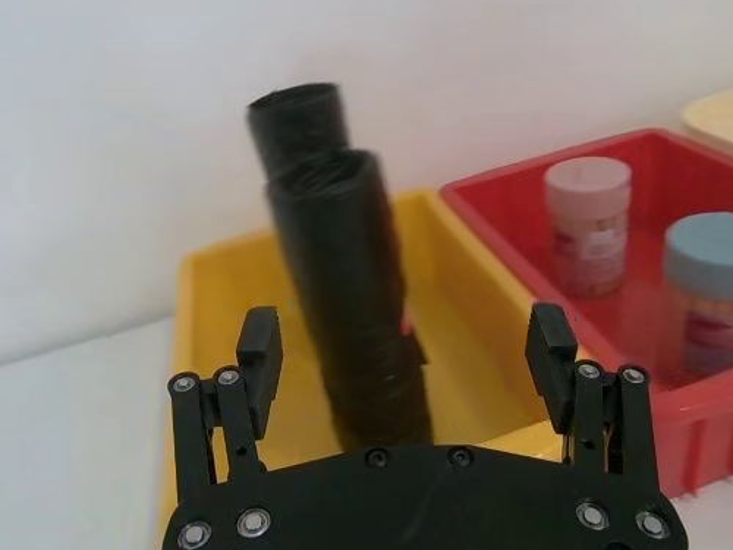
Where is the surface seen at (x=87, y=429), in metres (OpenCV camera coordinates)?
(-0.182, 0.100, 0.380)

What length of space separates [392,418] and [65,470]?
0.722 ft

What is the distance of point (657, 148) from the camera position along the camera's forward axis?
429 mm

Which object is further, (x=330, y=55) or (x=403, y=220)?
(x=403, y=220)

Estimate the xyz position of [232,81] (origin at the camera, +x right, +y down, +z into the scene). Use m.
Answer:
(-0.088, -0.127, 0.382)

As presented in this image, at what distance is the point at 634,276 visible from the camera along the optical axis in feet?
1.344

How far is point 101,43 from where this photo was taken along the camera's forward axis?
0.355 meters

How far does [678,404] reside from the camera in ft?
0.715

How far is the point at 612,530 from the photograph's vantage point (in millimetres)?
101

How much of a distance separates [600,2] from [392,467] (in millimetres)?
432

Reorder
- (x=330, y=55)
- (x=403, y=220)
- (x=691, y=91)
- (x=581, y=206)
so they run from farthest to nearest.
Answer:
(x=691, y=91)
(x=403, y=220)
(x=330, y=55)
(x=581, y=206)

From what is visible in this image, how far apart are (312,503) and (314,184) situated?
0.129 meters

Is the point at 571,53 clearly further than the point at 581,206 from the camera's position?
Yes

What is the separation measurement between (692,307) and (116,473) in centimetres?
33.3

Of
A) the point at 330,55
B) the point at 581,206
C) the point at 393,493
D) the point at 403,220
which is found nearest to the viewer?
the point at 393,493

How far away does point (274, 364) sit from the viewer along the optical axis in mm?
167

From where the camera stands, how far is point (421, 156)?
44.1 cm

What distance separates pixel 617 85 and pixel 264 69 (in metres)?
0.286

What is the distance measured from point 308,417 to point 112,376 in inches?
6.52

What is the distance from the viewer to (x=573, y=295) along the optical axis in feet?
1.299

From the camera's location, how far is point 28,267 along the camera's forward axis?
0.429 metres

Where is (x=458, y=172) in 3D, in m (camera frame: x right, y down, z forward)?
(0.073, -0.081, 0.456)

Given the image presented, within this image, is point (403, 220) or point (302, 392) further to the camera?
point (403, 220)
